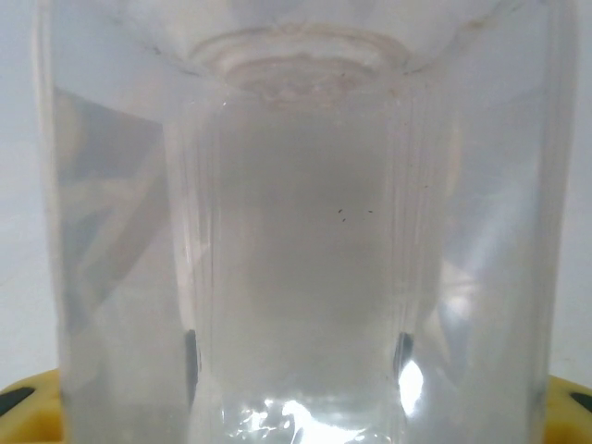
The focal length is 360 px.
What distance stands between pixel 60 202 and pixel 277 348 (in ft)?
0.323

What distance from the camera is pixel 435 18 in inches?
4.79

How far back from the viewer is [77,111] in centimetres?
13.5

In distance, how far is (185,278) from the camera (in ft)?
0.435

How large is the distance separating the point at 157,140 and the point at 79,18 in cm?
5.5

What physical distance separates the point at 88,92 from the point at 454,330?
6.19 inches

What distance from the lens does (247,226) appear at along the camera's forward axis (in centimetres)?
12.9

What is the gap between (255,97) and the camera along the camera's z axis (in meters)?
0.128

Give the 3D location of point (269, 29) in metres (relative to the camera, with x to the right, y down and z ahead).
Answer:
(-0.009, -0.067, 0.125)

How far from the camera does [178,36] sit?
0.129 metres

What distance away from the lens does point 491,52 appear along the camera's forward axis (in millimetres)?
121

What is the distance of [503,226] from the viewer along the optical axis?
0.395 ft

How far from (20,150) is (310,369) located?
13.7 centimetres

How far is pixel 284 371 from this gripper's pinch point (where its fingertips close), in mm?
41

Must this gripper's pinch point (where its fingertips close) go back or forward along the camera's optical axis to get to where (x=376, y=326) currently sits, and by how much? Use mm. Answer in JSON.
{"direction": "forward", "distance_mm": 32}

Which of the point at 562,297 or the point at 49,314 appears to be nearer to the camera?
the point at 562,297

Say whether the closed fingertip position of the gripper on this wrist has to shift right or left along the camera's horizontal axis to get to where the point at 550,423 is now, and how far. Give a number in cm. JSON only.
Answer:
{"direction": "right", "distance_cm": 3.8}

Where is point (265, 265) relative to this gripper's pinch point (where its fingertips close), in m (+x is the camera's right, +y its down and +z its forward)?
(-0.012, -0.018, 0.035)

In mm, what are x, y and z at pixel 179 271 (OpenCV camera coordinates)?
(-42, 18, 133)

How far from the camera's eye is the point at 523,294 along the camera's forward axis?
0.393 ft

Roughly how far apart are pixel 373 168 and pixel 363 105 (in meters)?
0.023

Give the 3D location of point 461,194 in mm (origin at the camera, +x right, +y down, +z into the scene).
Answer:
(57, -9, 123)

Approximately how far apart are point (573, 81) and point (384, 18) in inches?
2.51
